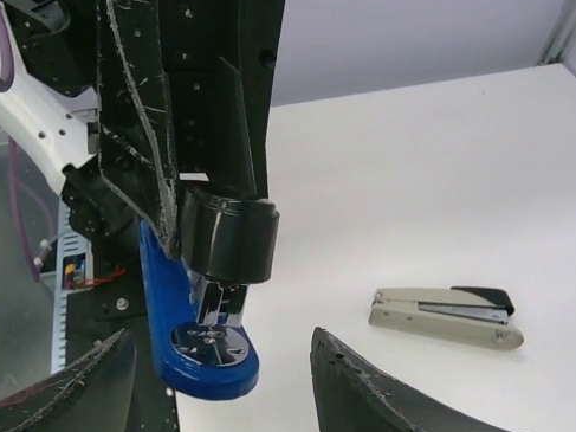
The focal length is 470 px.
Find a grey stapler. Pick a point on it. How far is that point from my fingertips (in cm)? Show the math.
Where the fingertips would meet: at (222, 341), depth: about 14.9 cm
Grey stapler: at (466, 315), depth: about 48.9 cm
Ahead = object depth - fingertip depth = 48.9 - 14.9 = 34.0 cm
Right of the fingertips: about 25.0 cm
Down from the fingertips: about 1.9 cm
Distance = sqrt(ahead^2 + right^2 + down^2) = sqrt(34.0^2 + 25.0^2 + 1.9^2) = 42.2 cm
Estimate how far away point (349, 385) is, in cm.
10.2
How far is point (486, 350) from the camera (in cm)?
49.1
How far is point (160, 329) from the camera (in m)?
0.166
